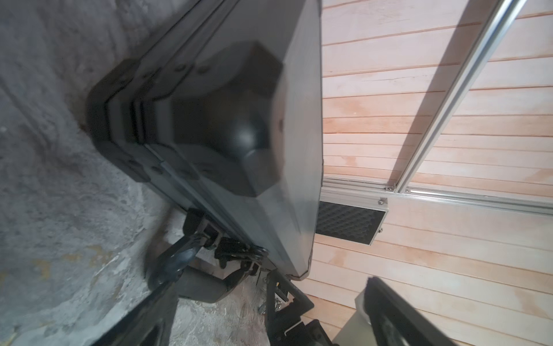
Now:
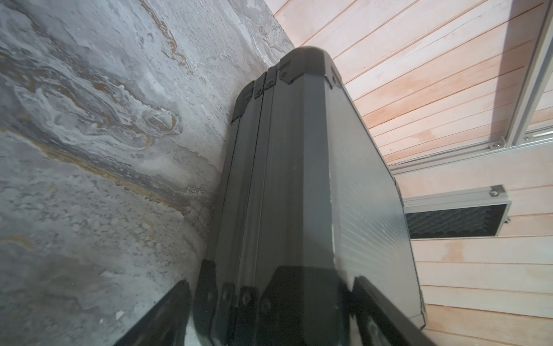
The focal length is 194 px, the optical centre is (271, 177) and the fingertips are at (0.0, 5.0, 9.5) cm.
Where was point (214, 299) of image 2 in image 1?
[127, 79]
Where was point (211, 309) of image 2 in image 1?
[119, 86]
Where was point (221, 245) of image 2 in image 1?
[154, 51]
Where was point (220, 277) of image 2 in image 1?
[145, 66]
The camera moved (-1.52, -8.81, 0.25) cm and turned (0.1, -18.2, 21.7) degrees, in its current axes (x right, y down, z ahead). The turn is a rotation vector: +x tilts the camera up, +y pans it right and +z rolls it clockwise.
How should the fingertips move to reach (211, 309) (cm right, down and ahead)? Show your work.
Match in image 1: (119, 86)
Lens distortion: small, but non-square pixels can throw off triangulation
Estimated depth ≈ 11.3 cm
Right of the camera ≈ -3.5 cm
Down from the camera ≈ 7.2 cm
Offset = (right, down, depth) − fingertips = (-3.5, 7.2, 11.3) − (0.0, 5.0, 9.5) = (-3.5, 2.2, 1.8) cm
Would the fingertips close on that exact spot? no
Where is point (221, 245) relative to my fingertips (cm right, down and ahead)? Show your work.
Match in image 1: (154, 51)
Lens distortion: small
Corrected for the turn = (154, 51) rotated by (-0.1, 18.2, -21.7) degrees = (195, 104)
Shift in y = 104 − 245 = -141 px
Pixels from centre = 104 − 177 = -73 px
Depth = (focal length × move down − pixels from centre × move ahead) / shift = (194 × (-8.81) − (-73) × 0.25) / (-141) = (-1709.14 − (-18.25)) / (-141) = -1690.89 / (-141) = 12.0 cm
Right of the camera ≈ -3.1 cm
Down from the camera ≈ 4.0 cm
Offset = (right, down, depth) − fingertips = (-3.1, 4.0, 12.0) − (0.0, 5.0, 9.5) = (-3.1, -1.0, 2.5) cm
Would the fingertips close on that exact spot? no
